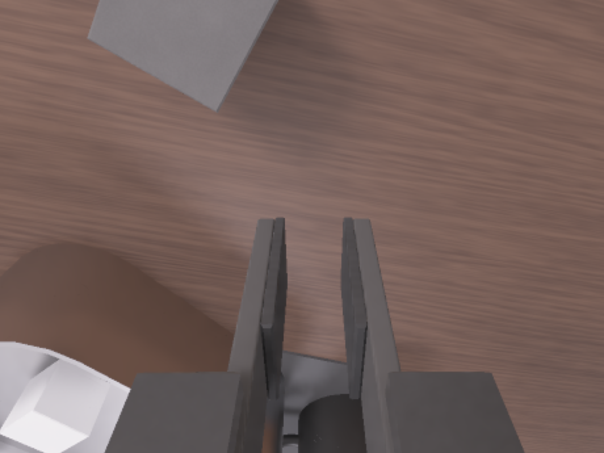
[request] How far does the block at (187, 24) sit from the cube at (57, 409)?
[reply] ~12 inches
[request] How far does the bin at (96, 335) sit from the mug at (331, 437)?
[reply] ~8 inches
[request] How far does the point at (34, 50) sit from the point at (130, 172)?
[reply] ~3 inches
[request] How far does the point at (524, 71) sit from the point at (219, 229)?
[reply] ~8 inches
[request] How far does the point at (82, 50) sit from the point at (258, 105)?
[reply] ~4 inches
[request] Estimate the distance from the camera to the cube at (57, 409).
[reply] ~13 inches
